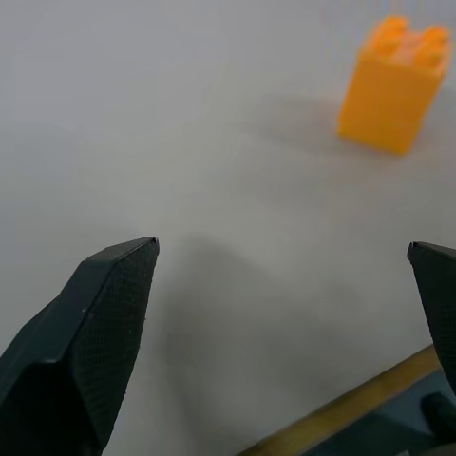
<question>Longest side of the orange-yellow cube — how long (centimeters)? Reply in plain English.</question>
<answer>Physically, the orange-yellow cube is about 4.8 centimetres in length.</answer>
